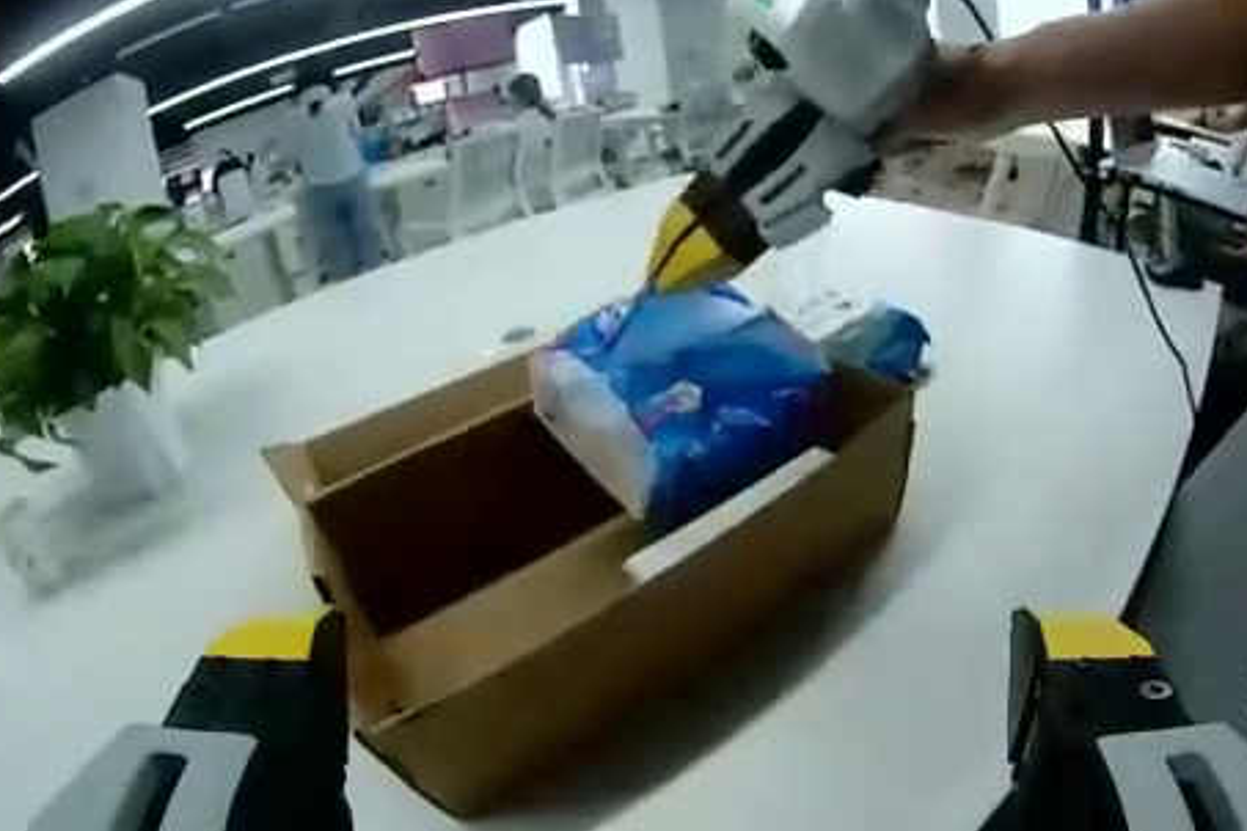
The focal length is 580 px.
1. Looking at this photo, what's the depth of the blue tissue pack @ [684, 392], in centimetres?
26.8 centimetres
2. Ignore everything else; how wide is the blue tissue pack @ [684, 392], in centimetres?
12.4 centimetres
